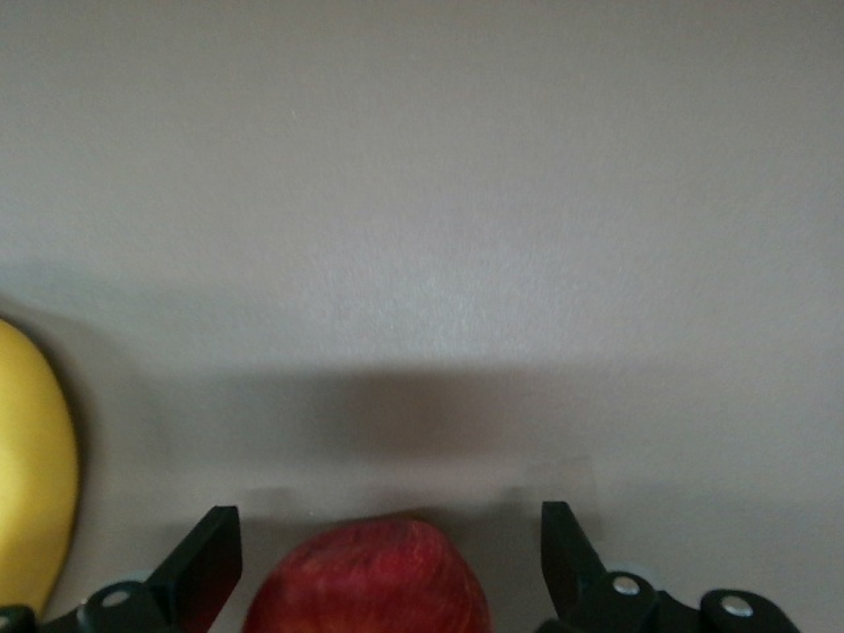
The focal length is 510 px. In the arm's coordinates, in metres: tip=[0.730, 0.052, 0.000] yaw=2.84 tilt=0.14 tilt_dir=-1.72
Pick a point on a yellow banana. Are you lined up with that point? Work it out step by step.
Yellow banana: pixel (33, 462)
Where the gripper would land: (394, 515)
Gap right in the image ≈ -0.112 m
Gap up in the image ≈ 0.021 m
Image right, in the arm's axes = (cos(yaw), sin(yaw)) = (cos(2.84), sin(2.84)) = (-0.955, 0.297)
Image up, in the arm's axes = (-sin(yaw), cos(yaw)) = (-0.297, -0.955)
Move = gap right × image right + gap up × image up = -0.112 × (-0.955, 0.297) + 0.021 × (-0.297, -0.955) = (0.101, -0.053) m
Goal = tip + move = (0.730, 0.052) + (0.101, -0.053) = (0.831, -0.001) m
Length of the move = √(0.101² + (-0.053)²) = 0.114 m
Lined up (within 0.02 m)? 0.114 ≥ 0.02, so no
